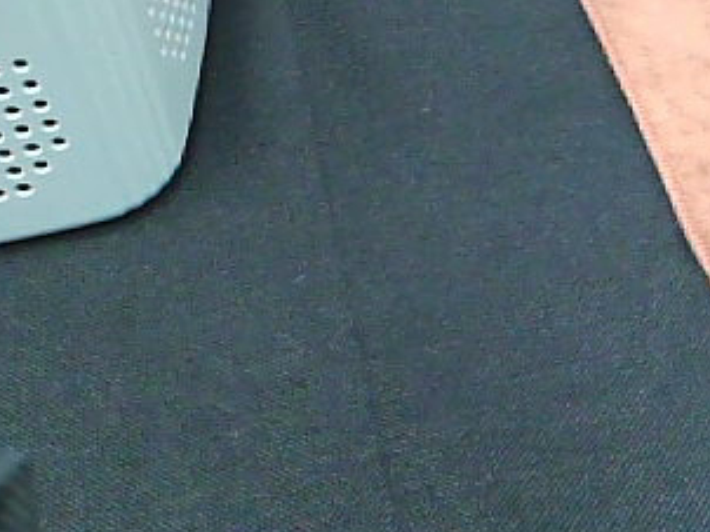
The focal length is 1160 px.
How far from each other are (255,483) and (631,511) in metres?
0.12

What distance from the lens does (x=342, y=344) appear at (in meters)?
0.42

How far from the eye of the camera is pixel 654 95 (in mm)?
479

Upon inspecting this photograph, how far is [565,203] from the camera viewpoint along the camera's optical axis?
451 millimetres

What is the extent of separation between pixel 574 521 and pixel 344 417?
86 mm

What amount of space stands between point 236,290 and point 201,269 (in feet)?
0.06

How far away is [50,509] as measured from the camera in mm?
398

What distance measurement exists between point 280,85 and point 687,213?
0.18 meters

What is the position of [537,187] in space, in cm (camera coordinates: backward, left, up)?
(-45.7, -7.2, 3.1)

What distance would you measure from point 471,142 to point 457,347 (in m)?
0.10

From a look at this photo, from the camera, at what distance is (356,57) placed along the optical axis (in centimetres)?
51.4

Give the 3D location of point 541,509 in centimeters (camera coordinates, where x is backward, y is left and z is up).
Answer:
(-37.6, -6.0, -7.8)

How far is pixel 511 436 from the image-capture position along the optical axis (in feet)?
1.29

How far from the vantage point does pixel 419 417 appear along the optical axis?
401 mm

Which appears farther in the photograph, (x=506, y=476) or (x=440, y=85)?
(x=440, y=85)

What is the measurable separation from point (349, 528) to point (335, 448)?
1.15 inches

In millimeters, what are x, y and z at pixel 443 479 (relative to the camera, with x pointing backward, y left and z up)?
(-386, -29, -70)

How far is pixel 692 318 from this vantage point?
16.24 inches

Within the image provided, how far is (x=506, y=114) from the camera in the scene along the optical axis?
48.3cm
